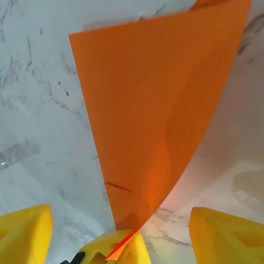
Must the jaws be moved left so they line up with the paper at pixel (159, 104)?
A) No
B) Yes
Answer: A
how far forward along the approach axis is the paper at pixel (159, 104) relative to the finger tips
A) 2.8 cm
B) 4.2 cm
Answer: A
